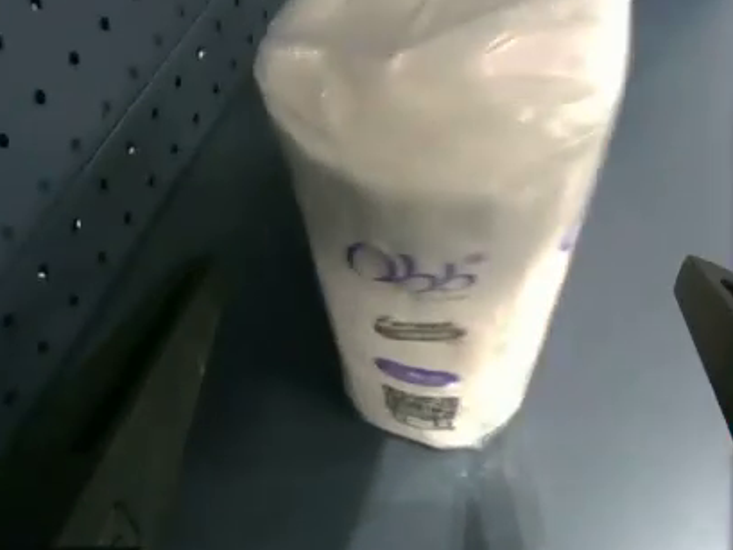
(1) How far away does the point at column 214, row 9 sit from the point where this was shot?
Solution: 0.351m.
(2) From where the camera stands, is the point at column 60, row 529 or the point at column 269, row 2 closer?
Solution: The point at column 60, row 529.
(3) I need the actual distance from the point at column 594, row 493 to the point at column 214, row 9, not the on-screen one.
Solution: 0.323m.
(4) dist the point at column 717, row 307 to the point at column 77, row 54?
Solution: 0.278m.
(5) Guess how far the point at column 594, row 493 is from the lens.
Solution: 0.214m.
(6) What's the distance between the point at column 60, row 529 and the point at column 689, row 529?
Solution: 0.216m.
